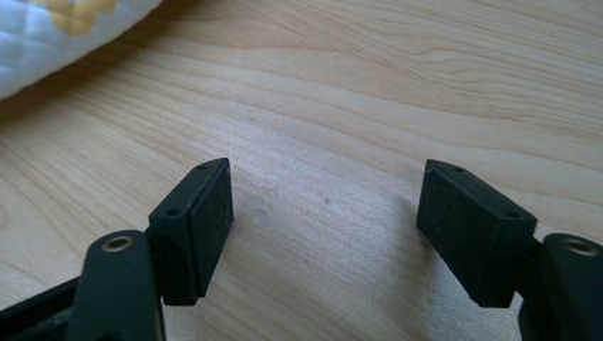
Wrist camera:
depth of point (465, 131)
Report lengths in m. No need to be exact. 0.12 m
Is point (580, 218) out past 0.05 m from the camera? Yes
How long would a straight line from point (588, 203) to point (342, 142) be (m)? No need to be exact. 0.09 m
